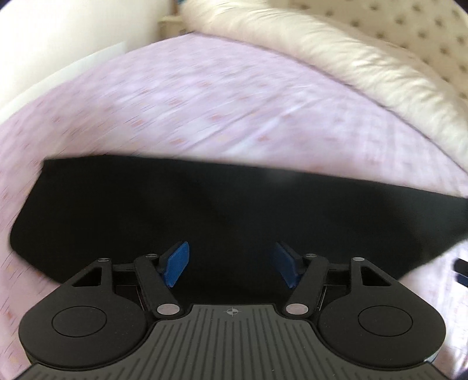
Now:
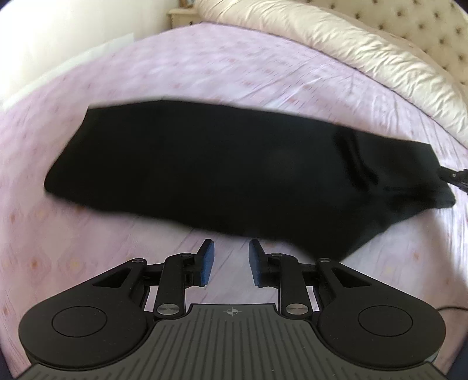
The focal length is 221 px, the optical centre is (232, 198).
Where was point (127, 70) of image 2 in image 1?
[95, 99]
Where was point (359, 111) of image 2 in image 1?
[344, 145]
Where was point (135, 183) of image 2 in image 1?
[81, 253]
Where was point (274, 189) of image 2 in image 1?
[213, 270]
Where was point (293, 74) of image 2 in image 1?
[273, 99]
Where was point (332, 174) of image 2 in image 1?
[289, 245]
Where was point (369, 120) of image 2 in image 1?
[354, 156]
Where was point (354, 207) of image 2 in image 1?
hidden
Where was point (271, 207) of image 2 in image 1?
[207, 290]
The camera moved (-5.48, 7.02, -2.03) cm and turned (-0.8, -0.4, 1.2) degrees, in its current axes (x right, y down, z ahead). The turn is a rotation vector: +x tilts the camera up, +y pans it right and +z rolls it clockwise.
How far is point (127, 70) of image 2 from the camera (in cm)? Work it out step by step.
In image 1: (95, 99)
Lens distortion: too large to triangulate
Depth by eye ~ 36.0 cm
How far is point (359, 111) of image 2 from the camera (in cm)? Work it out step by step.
In image 1: (344, 145)
Lens distortion: too large to triangulate
Depth by eye ~ 35.5 cm
